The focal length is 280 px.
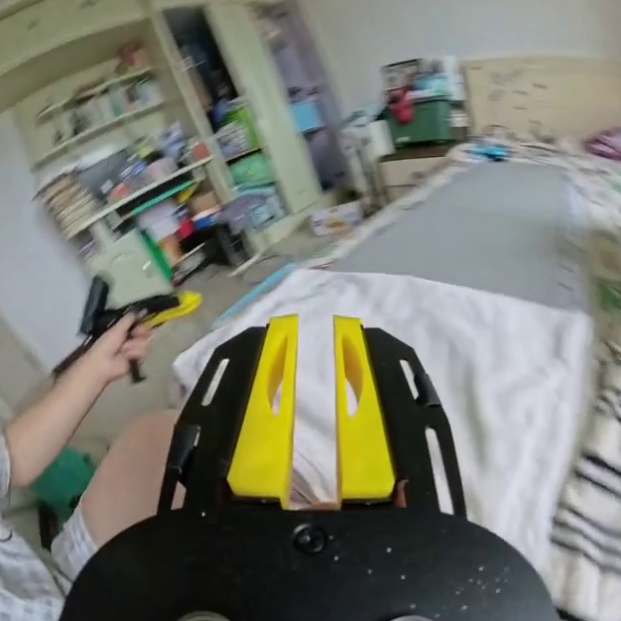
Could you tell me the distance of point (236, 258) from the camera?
2576 mm

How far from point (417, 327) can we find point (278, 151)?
287.9 cm

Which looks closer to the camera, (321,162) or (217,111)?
(217,111)

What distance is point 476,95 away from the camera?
168.7 centimetres

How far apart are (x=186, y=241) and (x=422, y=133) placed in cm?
249.7

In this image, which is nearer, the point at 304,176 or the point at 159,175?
the point at 159,175

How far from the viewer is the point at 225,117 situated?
2.333 m

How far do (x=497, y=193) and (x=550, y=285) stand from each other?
670 mm

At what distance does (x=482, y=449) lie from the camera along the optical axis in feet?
0.885

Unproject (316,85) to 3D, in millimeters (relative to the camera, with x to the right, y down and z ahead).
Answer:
(68, -2626, 2654)

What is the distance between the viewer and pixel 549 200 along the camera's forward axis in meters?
0.735

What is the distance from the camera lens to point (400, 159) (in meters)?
2.032

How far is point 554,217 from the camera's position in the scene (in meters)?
0.639

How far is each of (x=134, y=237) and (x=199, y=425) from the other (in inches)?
99.62

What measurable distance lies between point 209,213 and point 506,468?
2.693 m

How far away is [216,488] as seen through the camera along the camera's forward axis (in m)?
0.055

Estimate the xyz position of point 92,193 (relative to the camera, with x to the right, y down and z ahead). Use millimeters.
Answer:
(-1963, -1067, 1939)

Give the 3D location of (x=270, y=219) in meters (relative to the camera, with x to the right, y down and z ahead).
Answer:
(-0.449, -1.015, 3.004)

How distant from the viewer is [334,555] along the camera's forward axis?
0.039 metres

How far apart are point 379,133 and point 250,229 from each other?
1.532 m

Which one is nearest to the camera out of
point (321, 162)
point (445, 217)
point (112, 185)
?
point (445, 217)

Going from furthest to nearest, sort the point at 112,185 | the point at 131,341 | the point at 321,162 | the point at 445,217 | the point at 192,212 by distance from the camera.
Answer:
the point at 321,162
the point at 192,212
the point at 112,185
the point at 445,217
the point at 131,341

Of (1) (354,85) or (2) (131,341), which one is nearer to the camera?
(2) (131,341)
